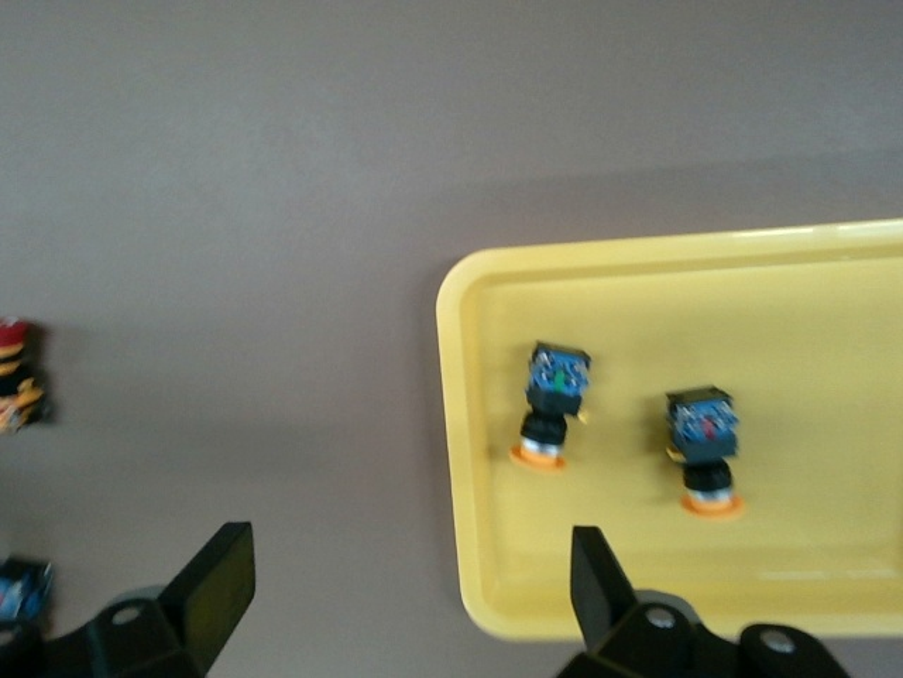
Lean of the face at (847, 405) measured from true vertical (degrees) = 89
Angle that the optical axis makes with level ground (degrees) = 78
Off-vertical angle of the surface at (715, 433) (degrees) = 87
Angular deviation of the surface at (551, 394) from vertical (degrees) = 88
